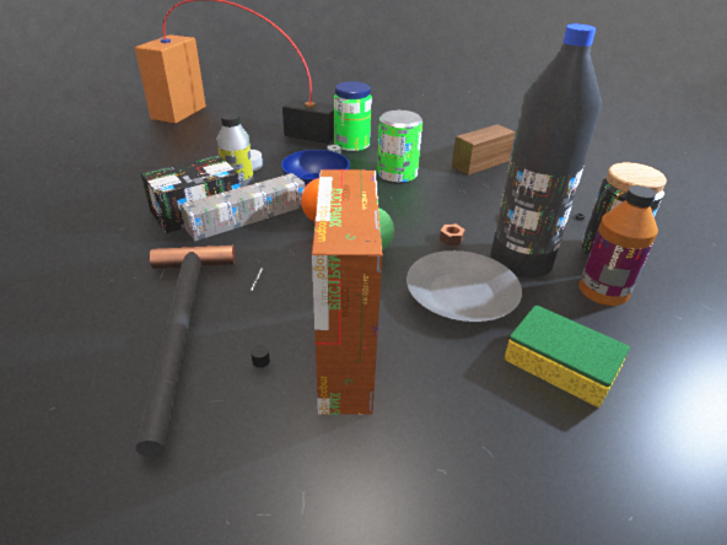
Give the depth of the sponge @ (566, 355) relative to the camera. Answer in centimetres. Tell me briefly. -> About 55.6 cm.
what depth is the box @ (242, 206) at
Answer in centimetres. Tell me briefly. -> 79.2 cm or so.
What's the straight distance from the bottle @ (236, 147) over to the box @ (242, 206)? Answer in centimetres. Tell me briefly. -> Approximately 13.1 cm.
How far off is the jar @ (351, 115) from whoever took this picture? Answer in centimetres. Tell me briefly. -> Close to 99.2 cm.
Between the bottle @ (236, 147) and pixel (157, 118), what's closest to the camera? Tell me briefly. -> Closer: the bottle @ (236, 147)
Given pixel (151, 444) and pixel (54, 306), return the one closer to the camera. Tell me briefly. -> It's pixel (151, 444).
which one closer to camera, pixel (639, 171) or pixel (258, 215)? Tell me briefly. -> Pixel (639, 171) is nearer the lens.
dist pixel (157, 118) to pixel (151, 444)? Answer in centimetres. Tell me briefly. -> Close to 87.5 cm.
